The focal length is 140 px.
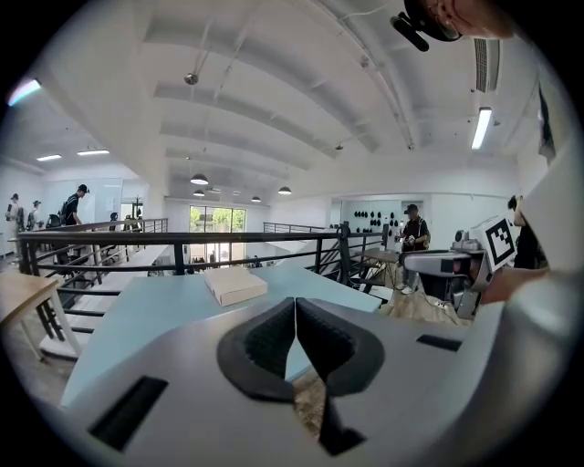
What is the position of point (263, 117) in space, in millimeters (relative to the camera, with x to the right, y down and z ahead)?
(-751, -2910, 2811)

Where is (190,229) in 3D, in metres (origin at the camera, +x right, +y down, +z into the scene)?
(-4.667, -0.168, 5.402)

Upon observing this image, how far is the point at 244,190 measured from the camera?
6.22 metres

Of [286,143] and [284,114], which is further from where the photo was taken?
[286,143]

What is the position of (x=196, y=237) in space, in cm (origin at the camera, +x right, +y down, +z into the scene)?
(-65.7, 3.1, 82.6)

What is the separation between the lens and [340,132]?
325.4 centimetres

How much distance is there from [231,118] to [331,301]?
4.37 metres

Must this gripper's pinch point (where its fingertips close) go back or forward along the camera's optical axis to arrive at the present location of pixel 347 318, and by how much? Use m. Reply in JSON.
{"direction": "back", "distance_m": 0.041}

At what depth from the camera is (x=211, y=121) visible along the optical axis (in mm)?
2789

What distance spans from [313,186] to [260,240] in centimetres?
486.2

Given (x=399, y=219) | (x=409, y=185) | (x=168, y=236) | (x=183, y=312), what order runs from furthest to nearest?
(x=399, y=219) > (x=409, y=185) > (x=168, y=236) > (x=183, y=312)

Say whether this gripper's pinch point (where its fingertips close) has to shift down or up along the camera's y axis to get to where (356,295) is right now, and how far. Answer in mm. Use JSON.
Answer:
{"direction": "down", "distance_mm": 294}

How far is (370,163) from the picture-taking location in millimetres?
3853

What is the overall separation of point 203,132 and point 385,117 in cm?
486.3

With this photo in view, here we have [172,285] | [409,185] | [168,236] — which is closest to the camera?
[172,285]

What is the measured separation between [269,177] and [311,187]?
2293 millimetres

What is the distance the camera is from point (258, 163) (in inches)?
210.94

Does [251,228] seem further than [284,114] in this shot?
Yes

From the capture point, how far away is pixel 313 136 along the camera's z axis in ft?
11.98

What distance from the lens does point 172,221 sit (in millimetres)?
5191

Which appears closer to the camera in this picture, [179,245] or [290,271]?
[179,245]

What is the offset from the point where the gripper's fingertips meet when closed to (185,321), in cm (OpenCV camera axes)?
(-40.7, 27.6, 27.2)

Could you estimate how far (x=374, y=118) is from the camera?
2352 millimetres

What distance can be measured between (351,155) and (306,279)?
492.5 cm

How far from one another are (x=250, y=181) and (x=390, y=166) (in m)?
5.74

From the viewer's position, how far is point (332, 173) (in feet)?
15.84

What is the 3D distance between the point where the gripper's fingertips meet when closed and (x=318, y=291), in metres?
0.69
